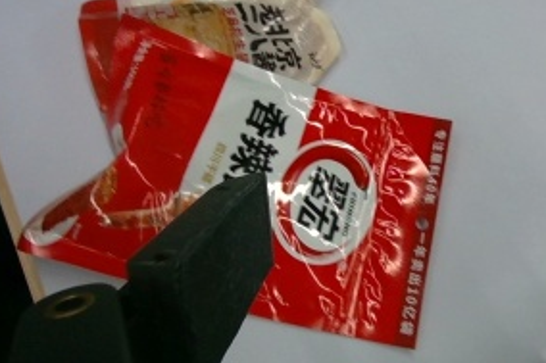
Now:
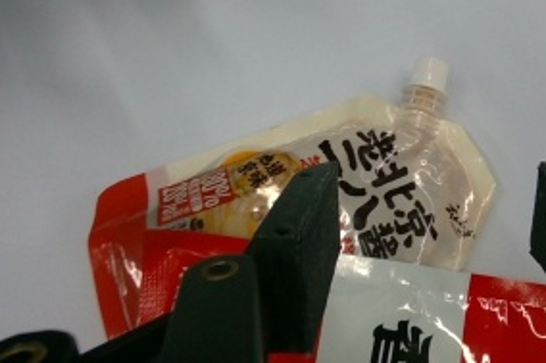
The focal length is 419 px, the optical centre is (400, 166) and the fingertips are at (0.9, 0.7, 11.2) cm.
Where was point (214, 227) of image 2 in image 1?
[163, 27]
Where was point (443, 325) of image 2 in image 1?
[297, 109]
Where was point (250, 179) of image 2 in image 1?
[188, 10]
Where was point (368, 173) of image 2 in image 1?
[263, 26]
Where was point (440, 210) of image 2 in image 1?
[305, 55]
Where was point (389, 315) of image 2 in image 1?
[264, 98]
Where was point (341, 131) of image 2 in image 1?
[250, 1]
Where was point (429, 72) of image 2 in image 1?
out of view
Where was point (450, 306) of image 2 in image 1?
[303, 102]
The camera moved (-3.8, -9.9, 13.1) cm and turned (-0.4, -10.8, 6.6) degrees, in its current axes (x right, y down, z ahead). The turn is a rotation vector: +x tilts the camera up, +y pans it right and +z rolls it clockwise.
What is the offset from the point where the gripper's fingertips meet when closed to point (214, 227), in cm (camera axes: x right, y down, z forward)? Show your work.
Same point in image 1: (163, 27)
Lens distortion: small
Without the rotation = (163, 27) rotated by (0.4, 10.8, -6.6) degrees = (245, 57)
Shift in y = 57 - 227 = -170 px
Pixels from centre = 57 - 166 = -109 px
Depth = (focal length · move down - pixels from centre · move ahead) / shift = (419 · (-9.9) - (-109) · 13.1) / (-170) = (-4148.1 - (-1427.9)) / (-170) = -2720.2 / (-170) = 16.0 cm
Right of the camera = (x - centre x) · depth / focal length = (214 - 400) · 16.0 / 419 = -7.1 cm
Down from the camera = (y - centre y) · depth / focal length = (227 - 166) · 16.0 / 419 = 2.3 cm
Offset = (right, down, depth) - fingertips = (-7.1, 2.3, 16.0) - (0.9, 0.7, 11.2) = (-8.0, 1.6, 4.8) cm
Would the fingertips close on that exact spot? no
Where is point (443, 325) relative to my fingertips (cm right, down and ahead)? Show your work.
Same point in image 1: (297, 109)
Lens distortion: small
Without the rotation = (297, 109) rotated by (0.4, 10.8, -6.6) degrees = (372, 115)
Shift in y = 115 - 325 = -210 px
Pixels from centre = 115 - 166 = -51 px
Depth = (focal length · move down - pixels from centre · move ahead) / shift = (419 · (-9.9) - (-51) · 13.1) / (-210) = (-4148.1 - (-668.1)) / (-210) = -3480 / (-210) = 16.6 cm
Right of the camera = (x - centre x) · depth / focal length = (443 - 400) · 16.6 / 419 = 1.7 cm
Down from the camera = (y - centre y) · depth / focal length = (325 - 166) · 16.6 / 419 = 6.3 cm
Offset = (right, down, depth) - fingertips = (1.7, 6.3, 16.6) - (0.9, 0.7, 11.2) = (0.8, 5.6, 5.4) cm
Would the fingertips close on that exact spot? no
